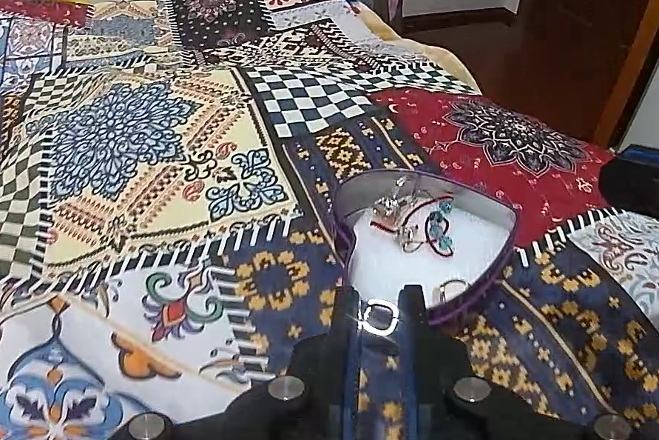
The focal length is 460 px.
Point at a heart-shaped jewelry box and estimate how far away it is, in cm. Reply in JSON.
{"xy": [492, 276], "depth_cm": 21.2}
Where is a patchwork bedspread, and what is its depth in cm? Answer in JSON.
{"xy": [123, 154], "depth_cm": 28.6}
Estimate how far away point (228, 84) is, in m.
0.36
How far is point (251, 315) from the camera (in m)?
0.22
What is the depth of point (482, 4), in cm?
205.7
